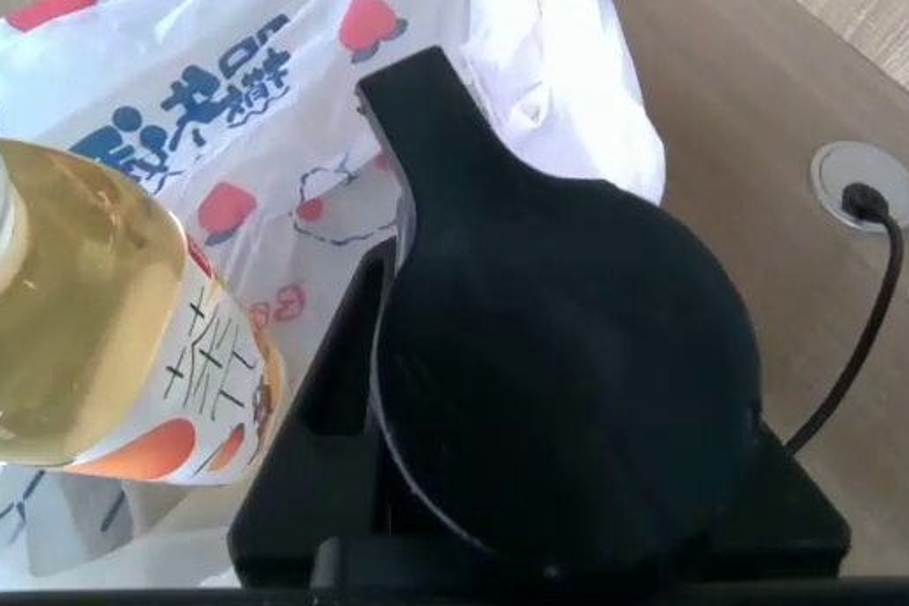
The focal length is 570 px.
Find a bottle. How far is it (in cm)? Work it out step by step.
Location: (78, 360)
Edge pixels: (53, 467), (88, 161)
Span in pixels = sqrt((88 - 53)^2 + (467 - 161)^2) = 308 px
True span: about 6.2 cm
Depth = focal length * true span / span in pixels = 570 * 6.2 / 308 = 11.5 cm
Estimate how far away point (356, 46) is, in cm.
26.1
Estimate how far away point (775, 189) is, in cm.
32.6
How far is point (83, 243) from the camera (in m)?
0.107
